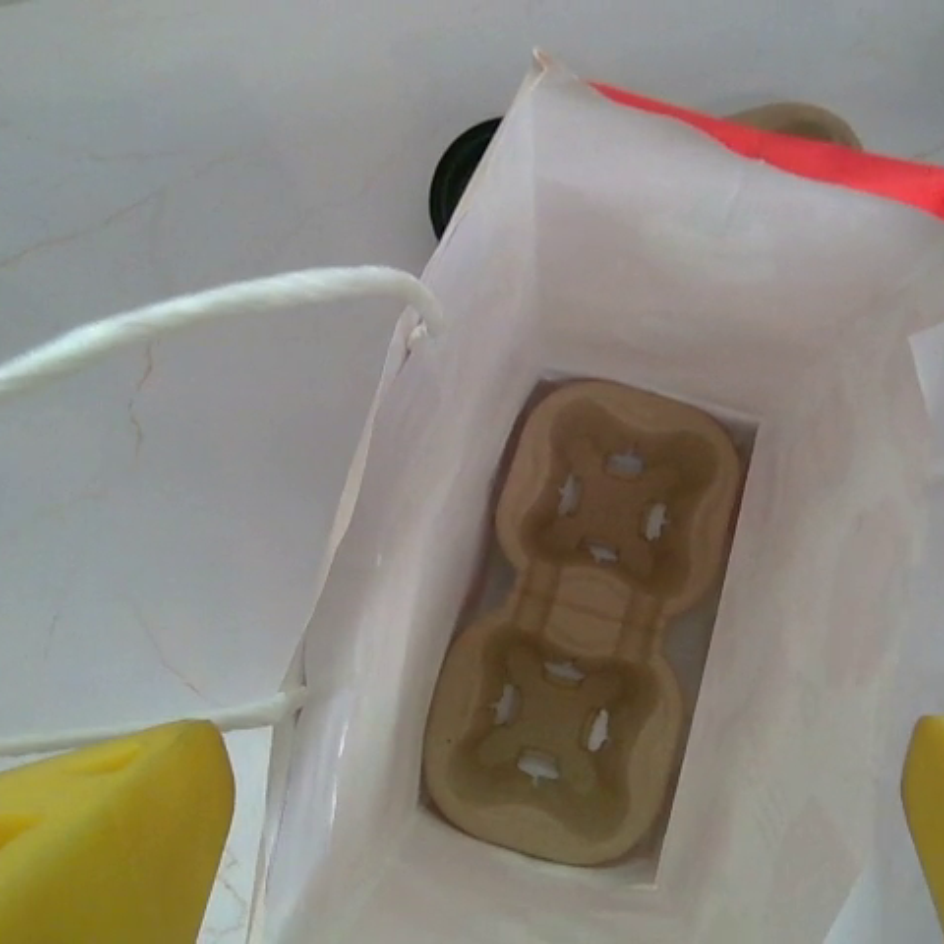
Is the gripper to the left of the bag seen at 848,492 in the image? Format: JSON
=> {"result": true}
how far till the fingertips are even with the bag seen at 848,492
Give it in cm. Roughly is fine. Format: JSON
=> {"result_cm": 15}
